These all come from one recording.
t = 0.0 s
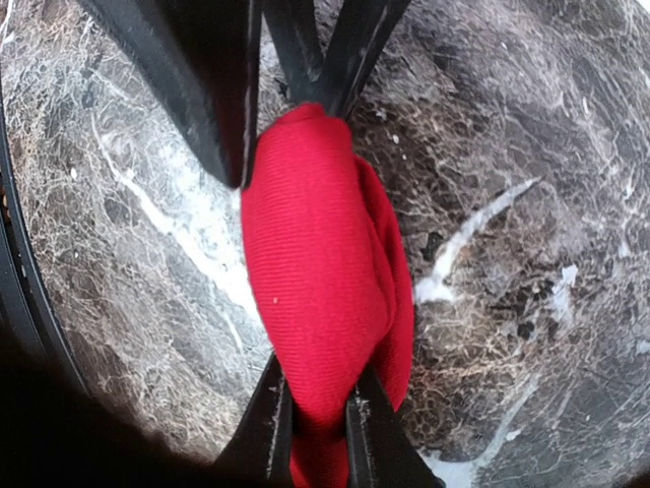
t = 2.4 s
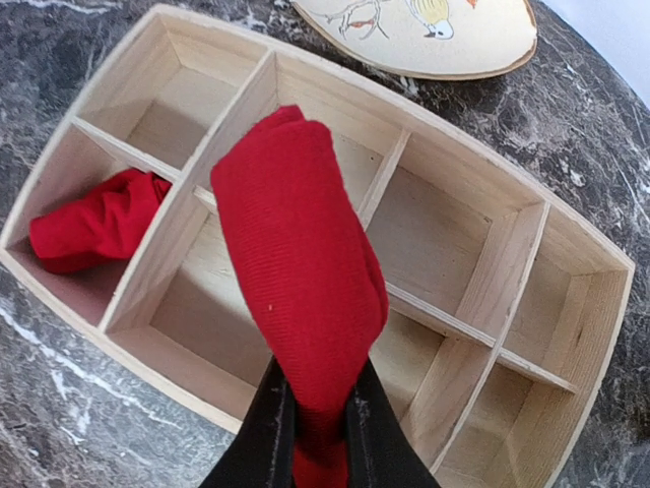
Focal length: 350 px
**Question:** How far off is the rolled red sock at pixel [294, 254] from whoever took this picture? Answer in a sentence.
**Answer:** I'd estimate 63 millimeters.

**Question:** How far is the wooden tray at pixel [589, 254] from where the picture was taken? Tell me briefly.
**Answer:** 157 millimeters.

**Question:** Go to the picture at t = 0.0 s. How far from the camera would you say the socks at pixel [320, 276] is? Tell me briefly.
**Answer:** Looks like 66 millimeters.

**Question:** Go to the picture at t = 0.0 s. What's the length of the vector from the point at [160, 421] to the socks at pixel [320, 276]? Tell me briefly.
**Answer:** Looks like 94 millimeters.

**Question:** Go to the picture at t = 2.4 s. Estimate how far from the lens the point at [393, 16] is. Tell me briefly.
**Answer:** Close to 202 millimeters.

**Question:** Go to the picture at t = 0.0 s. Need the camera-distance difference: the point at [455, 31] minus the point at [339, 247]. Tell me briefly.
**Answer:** by 28 millimeters

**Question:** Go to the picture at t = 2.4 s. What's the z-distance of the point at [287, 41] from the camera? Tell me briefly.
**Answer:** Close to 205 millimeters.

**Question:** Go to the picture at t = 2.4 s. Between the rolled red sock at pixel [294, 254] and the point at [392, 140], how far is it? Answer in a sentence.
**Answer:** I'd say 132 millimeters.

